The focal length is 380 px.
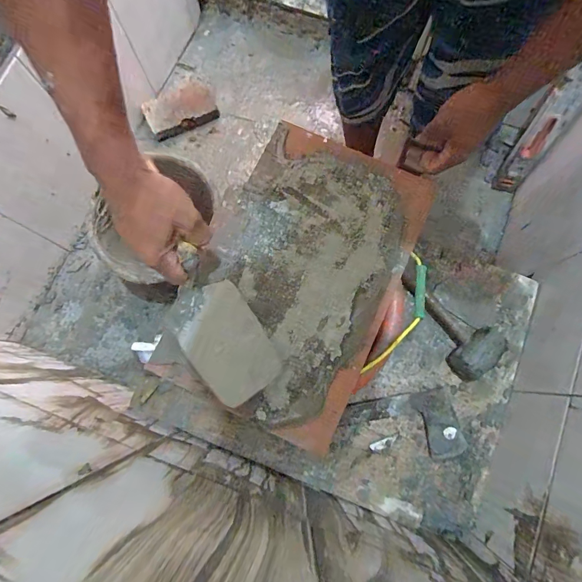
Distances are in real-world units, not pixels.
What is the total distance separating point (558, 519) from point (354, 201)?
486 millimetres

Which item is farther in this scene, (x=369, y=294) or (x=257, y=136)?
(x=257, y=136)

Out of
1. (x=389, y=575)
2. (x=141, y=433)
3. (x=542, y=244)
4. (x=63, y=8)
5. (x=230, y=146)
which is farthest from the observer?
(x=230, y=146)

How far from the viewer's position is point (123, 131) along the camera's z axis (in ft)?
1.144

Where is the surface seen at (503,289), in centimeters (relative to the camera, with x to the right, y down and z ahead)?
(40.5, -0.3, 72.1)

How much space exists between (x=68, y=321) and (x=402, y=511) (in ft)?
2.823

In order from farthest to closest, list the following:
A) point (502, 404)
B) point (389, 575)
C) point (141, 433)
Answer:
1. point (502, 404)
2. point (141, 433)
3. point (389, 575)

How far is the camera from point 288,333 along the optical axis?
18.83 inches

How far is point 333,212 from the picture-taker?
20.32 inches

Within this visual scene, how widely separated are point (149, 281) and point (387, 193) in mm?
515

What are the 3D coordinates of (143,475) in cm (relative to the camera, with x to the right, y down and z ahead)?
(-17.5, 21.9, 45.0)

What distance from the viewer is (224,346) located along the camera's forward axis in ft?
1.427

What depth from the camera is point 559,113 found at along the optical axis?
85.6 centimetres

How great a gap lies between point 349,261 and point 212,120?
0.790 meters

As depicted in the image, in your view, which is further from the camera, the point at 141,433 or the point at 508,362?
the point at 508,362

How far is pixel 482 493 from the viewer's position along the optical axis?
25.57 inches

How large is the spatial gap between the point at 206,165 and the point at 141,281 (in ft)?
1.414

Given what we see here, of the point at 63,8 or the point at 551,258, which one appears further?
the point at 551,258

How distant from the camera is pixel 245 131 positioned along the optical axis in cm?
108.5

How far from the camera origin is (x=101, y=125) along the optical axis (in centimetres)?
33.4

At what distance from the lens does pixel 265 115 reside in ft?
3.590

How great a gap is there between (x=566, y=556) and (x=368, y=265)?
16.50 inches

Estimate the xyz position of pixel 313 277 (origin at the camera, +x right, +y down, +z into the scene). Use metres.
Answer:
(0.029, -0.018, 0.495)
